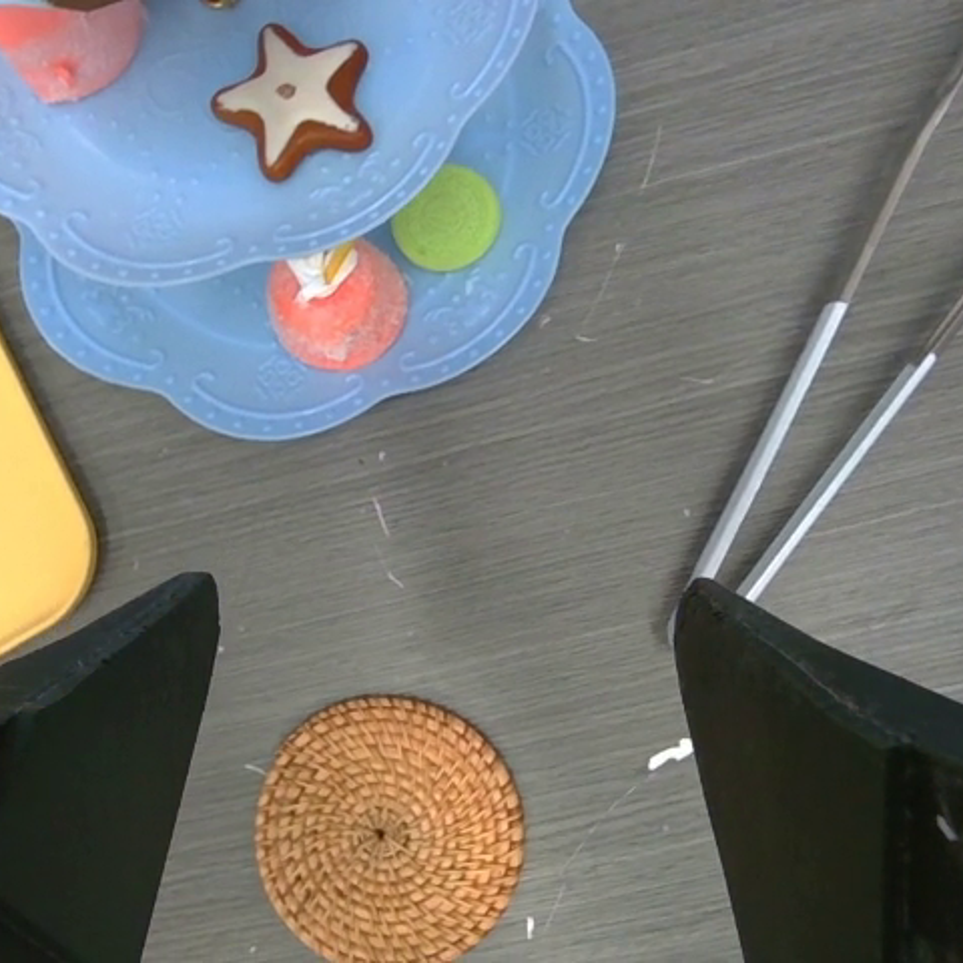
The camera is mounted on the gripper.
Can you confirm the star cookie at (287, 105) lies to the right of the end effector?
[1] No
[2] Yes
[1] No
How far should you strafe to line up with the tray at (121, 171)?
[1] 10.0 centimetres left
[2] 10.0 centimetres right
[1] 10.0 centimetres left
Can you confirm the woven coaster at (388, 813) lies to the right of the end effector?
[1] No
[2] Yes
[1] No
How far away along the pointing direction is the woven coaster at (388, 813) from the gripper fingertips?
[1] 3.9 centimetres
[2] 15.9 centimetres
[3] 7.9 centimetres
[1] 3.9 centimetres
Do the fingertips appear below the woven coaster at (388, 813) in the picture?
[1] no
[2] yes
[1] no
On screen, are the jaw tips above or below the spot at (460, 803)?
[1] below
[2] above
[2] above
